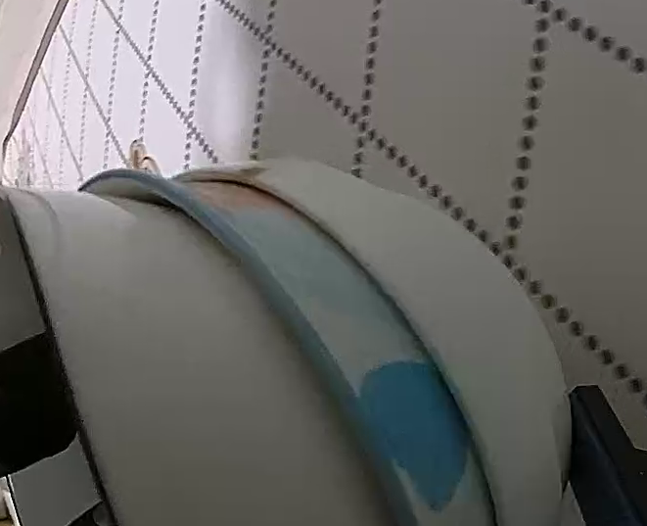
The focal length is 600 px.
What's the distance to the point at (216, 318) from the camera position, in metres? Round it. 0.07 metres
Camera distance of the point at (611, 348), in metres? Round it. 0.13 metres
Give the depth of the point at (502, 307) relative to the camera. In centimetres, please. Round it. 9 centimetres
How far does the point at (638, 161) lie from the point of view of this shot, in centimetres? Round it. 12 centimetres
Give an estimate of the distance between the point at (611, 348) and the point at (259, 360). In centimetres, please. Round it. 9 centimetres
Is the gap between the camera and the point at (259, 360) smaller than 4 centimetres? no
